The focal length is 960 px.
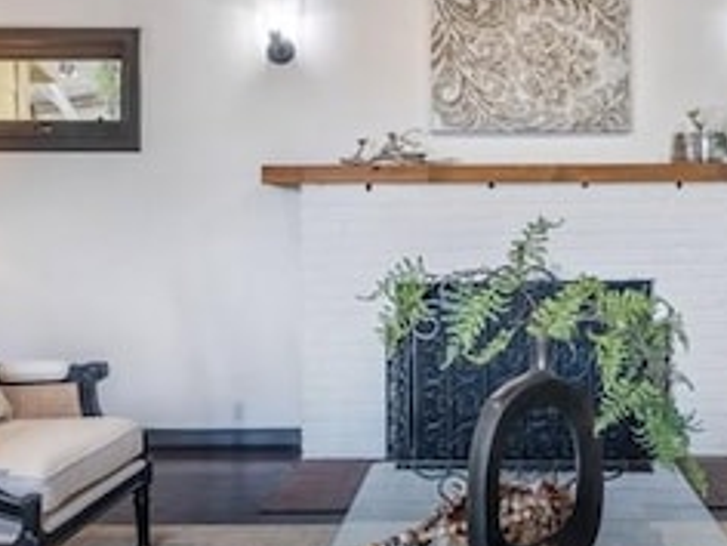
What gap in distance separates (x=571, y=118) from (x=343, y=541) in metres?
2.79

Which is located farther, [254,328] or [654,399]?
[254,328]

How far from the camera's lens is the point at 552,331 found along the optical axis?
2.08 m

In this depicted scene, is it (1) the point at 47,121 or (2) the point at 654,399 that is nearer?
(2) the point at 654,399

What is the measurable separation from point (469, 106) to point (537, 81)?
355 millimetres

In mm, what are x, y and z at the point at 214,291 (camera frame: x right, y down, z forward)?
(-693, 81, 5058)

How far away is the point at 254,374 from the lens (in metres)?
5.04

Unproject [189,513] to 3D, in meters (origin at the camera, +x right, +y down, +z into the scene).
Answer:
(-0.63, 0.92, 4.03)

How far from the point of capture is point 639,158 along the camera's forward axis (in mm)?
4561

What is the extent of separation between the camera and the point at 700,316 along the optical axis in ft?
14.4

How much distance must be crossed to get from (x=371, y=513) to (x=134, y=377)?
2785 mm

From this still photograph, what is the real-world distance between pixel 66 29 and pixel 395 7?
5.30 ft

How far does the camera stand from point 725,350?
172 inches

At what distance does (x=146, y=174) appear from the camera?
5.07 meters

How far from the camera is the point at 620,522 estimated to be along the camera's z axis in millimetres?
2396

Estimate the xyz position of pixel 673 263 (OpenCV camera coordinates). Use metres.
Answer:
(1.47, -0.04, 4.41)

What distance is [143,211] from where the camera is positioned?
5.09 m

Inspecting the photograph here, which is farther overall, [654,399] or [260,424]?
[260,424]

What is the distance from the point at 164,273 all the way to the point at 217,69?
104 centimetres

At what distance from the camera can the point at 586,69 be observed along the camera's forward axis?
180 inches

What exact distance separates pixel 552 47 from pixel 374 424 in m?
2.00
